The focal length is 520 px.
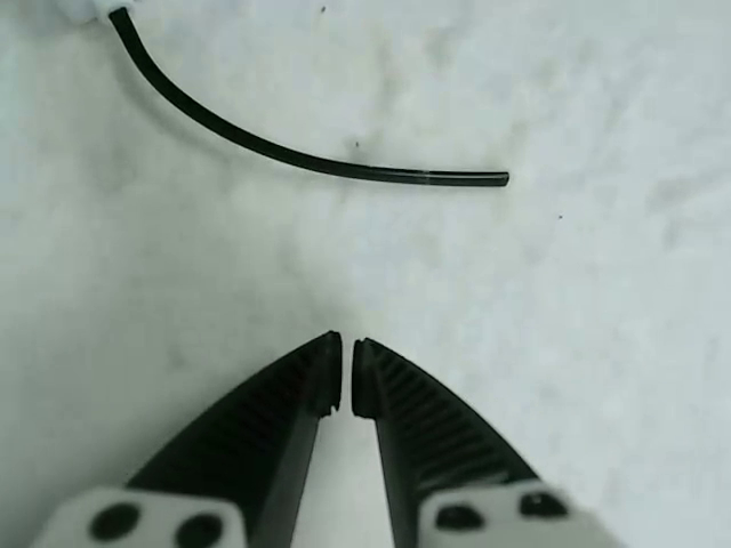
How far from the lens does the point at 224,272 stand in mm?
142

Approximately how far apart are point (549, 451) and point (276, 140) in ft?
0.37

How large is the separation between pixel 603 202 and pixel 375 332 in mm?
74

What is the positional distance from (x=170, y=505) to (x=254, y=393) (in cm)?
3.3

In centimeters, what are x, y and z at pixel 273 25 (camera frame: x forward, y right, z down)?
(15.4, -2.5, -7.2)

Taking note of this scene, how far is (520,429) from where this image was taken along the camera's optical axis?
138 millimetres

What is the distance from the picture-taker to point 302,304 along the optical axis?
0.14 m

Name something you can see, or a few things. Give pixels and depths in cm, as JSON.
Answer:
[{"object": "curved lead", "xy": [423, 174], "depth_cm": 14.7}]

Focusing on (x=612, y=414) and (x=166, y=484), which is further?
(x=612, y=414)

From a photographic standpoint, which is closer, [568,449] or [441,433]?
[441,433]

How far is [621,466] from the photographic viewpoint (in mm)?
137

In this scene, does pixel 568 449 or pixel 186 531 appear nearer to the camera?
pixel 186 531

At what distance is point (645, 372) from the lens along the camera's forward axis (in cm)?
14.0

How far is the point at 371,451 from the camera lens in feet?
0.45

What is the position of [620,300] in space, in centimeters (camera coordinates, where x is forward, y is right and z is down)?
(14.3, 7.2, 0.9)

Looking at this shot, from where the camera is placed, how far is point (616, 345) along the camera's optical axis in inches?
5.57

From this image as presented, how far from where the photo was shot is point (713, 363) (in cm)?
14.0

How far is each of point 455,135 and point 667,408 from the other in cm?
9.4
